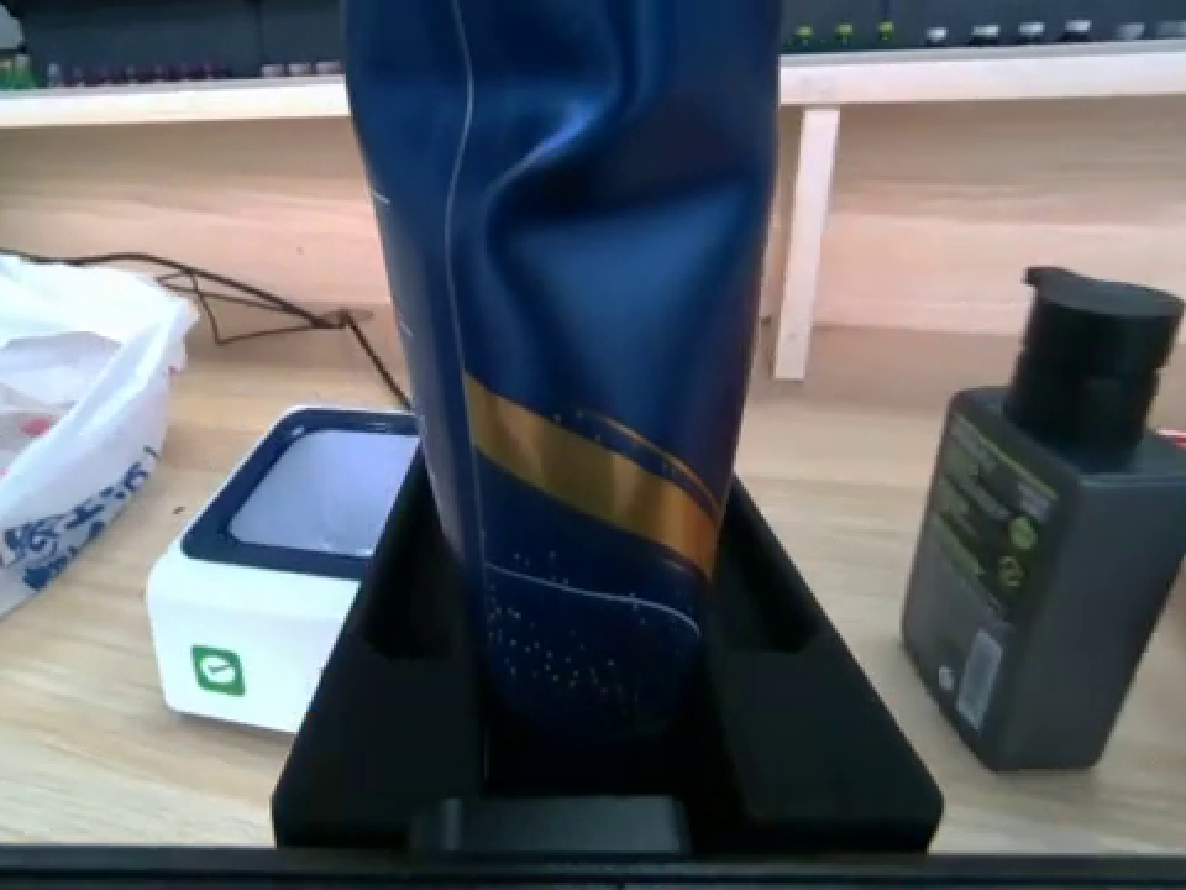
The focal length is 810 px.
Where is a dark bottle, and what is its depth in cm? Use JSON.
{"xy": [1066, 498], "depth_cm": 19.7}
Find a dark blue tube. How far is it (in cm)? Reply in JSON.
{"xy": [567, 114], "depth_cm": 5.3}
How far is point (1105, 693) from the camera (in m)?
0.222
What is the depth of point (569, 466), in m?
0.064
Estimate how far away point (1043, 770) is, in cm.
24.0
